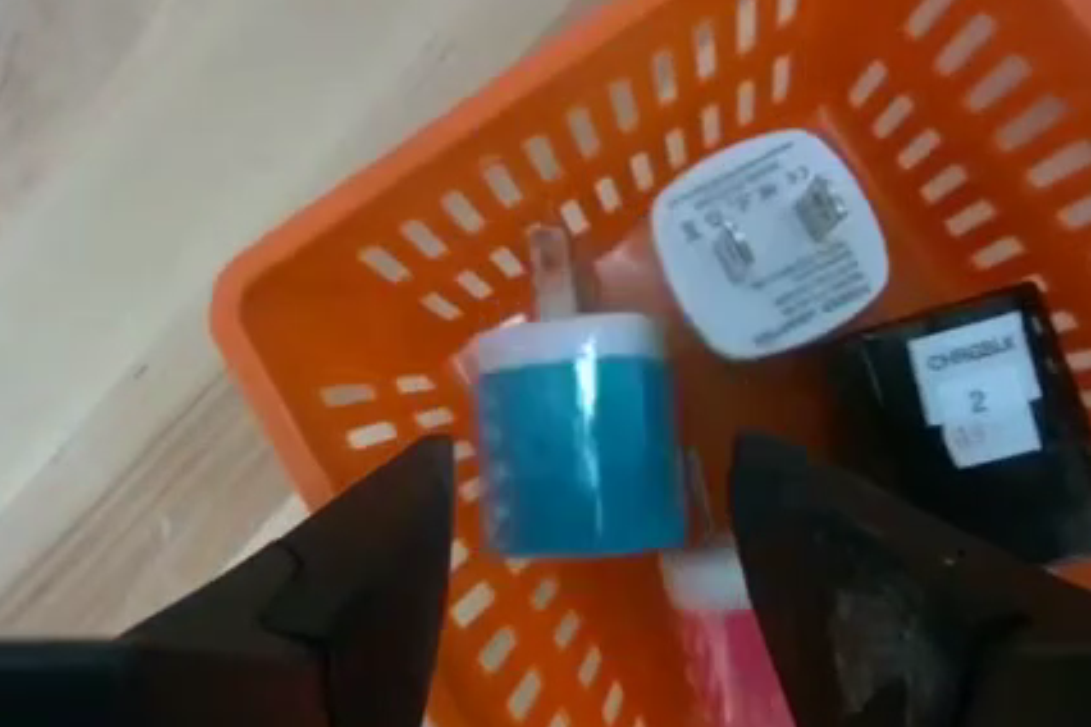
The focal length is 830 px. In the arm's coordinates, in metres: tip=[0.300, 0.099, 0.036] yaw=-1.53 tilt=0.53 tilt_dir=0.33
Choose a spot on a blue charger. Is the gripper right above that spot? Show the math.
Blue charger: pixel (580, 444)
Going straight down, the gripper lands at: (611, 463)
Error right in the image ≈ -0.005 m
Error up in the image ≈ 0.003 m
Image right, in the arm's axes = (cos(yaw), sin(yaw)) = (cos(-1.53), sin(-1.53)) = (0.041, -0.999)
Image up, in the arm's axes = (-sin(yaw), cos(yaw)) = (0.999, 0.041)
Move = error right × image right + error up × image up = -0.005 × (0.041, -0.999) + 0.003 × (0.999, 0.041) = (0.003, 0.005) m
New position = tip + move = (0.300, 0.099) + (0.003, 0.005) = (0.303, 0.104) m
Length of the move = √(0.003² + 0.005²) = 0.006 m
Lined up (within 0.02 m)? 0.006 < 0.02, so yes
